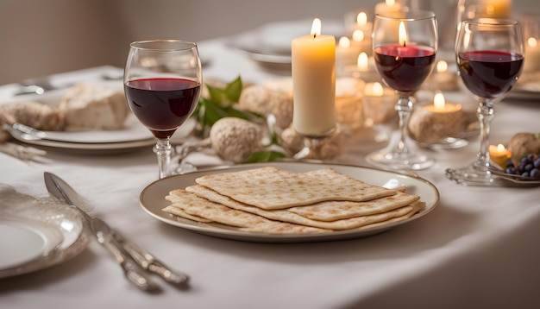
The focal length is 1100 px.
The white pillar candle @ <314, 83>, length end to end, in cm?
12.8
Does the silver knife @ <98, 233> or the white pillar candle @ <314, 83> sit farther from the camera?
white pillar candle
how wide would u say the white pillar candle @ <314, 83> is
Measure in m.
0.046
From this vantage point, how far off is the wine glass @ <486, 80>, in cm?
112.9
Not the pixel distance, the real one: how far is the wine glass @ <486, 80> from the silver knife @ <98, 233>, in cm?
43.4
